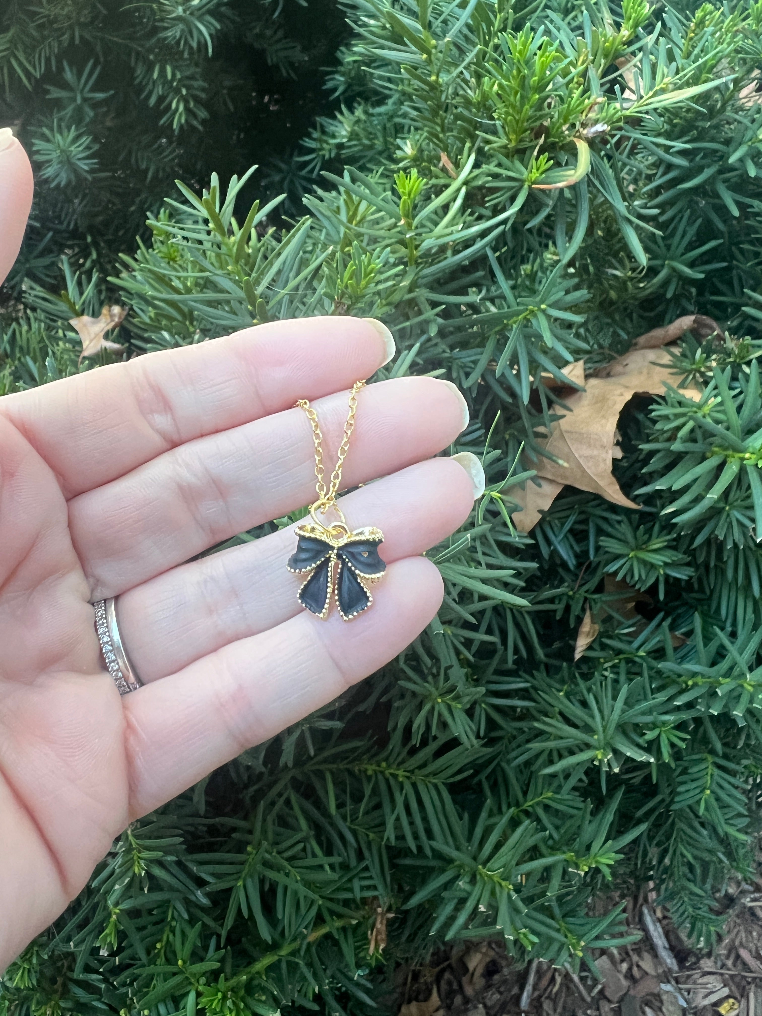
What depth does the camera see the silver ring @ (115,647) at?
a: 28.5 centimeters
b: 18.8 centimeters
b

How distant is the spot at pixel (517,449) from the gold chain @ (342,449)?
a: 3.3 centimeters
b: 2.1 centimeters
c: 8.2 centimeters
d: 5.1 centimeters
a

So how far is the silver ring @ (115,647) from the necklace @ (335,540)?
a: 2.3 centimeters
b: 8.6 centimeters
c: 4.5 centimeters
c

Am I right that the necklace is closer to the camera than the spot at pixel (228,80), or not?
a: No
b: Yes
b

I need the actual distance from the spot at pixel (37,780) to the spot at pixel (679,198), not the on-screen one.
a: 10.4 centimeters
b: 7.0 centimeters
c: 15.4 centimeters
c

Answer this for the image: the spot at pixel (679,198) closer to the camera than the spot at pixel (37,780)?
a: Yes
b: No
b

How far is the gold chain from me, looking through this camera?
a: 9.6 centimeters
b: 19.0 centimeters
b

